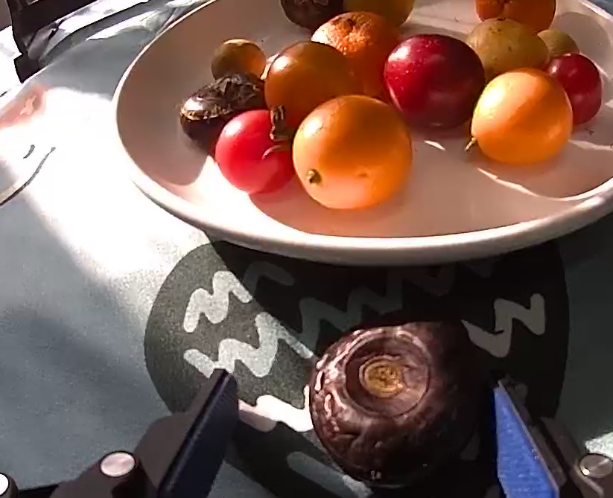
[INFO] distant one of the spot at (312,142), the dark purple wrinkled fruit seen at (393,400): The spot at (312,142)
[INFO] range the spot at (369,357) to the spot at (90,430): 9 cm
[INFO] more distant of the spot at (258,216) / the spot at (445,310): The spot at (258,216)
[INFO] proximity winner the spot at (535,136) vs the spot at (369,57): The spot at (535,136)
